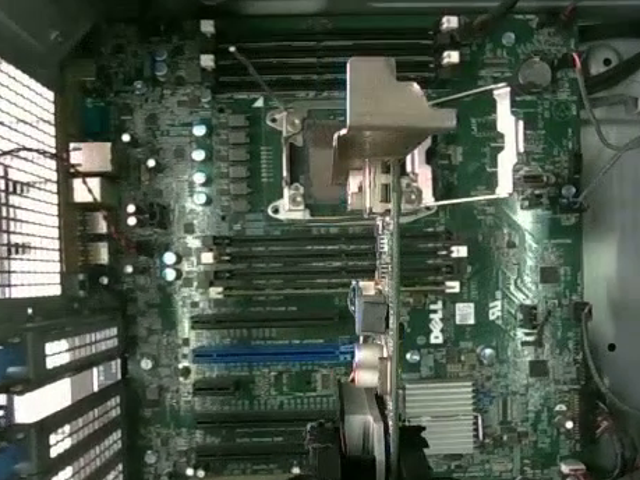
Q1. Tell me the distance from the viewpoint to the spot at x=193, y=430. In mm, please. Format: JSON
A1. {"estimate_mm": 335}

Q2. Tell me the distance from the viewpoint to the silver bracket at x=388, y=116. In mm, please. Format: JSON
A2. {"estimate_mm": 114}

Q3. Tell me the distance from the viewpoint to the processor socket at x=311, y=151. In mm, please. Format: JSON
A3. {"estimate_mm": 342}

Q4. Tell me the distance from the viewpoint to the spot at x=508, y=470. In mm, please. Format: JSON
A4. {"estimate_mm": 328}

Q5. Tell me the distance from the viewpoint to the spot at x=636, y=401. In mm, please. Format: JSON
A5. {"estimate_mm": 344}

